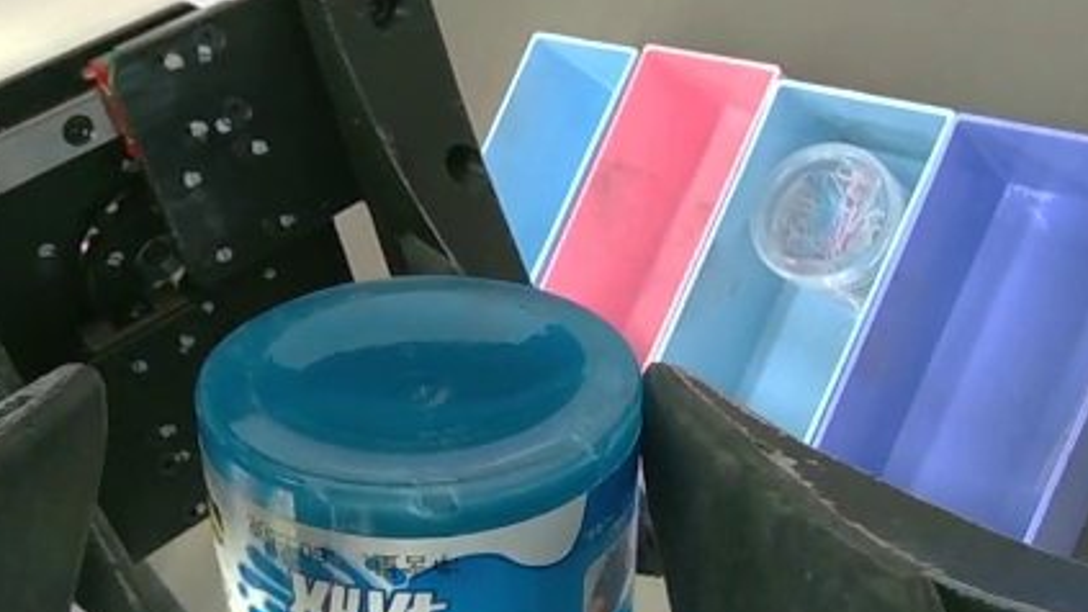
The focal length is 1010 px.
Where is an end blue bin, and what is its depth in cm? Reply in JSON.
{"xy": [1022, 315], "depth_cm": 39.0}
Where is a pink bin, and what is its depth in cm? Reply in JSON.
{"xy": [680, 137], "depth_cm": 49.9}
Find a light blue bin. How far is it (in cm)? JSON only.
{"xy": [765, 340], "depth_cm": 45.9}
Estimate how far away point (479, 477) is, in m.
0.116
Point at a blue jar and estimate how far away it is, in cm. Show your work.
Position in the image: (423, 438)
Endpoints: (222, 567), (634, 567)
Size in pixels = 634 - 222 = 412 px
Physical size ≈ 5.4 cm
Depth = focal length · physical size / size in pixels = 1010 · 5.4 / 412 = 13.2 cm
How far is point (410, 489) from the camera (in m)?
0.115
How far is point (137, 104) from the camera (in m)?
0.178
